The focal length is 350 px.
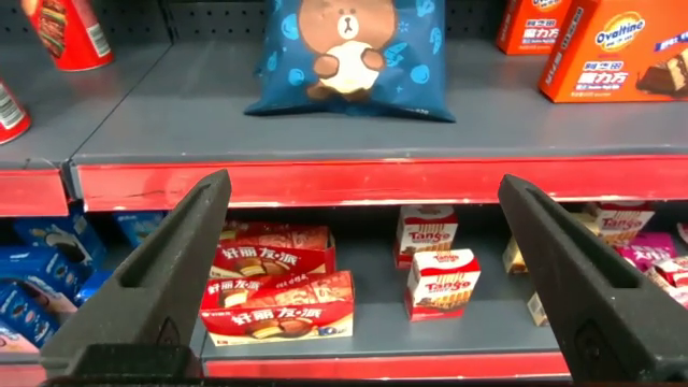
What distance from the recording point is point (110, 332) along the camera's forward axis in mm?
65

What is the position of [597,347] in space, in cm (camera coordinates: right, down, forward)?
(5.5, 3.4, 7.6)

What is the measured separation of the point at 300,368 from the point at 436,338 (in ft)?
0.79

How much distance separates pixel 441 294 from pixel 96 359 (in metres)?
0.58

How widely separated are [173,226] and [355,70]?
271mm

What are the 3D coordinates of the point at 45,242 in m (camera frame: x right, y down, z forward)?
(-0.571, 0.097, 0.658)

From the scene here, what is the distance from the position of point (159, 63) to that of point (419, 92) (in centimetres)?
35.5

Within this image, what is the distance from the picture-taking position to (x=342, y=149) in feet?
1.01

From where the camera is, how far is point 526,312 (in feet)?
2.11

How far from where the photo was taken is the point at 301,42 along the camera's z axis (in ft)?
1.06

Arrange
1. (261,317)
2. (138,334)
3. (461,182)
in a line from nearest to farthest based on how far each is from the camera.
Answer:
(138,334)
(461,182)
(261,317)

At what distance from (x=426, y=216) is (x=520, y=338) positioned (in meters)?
0.27

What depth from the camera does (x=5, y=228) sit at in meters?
0.67

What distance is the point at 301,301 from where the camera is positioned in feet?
1.79

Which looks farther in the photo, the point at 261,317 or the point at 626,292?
the point at 261,317

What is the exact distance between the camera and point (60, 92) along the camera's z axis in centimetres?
40.2

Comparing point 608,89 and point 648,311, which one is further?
point 608,89

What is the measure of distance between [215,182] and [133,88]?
382 mm

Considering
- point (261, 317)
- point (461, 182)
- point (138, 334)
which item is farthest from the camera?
point (261, 317)

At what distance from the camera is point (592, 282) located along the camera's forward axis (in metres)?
0.08

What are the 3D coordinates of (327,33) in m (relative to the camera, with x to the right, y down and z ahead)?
(-0.016, -0.146, 0.322)

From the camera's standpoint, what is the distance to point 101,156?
0.31 metres
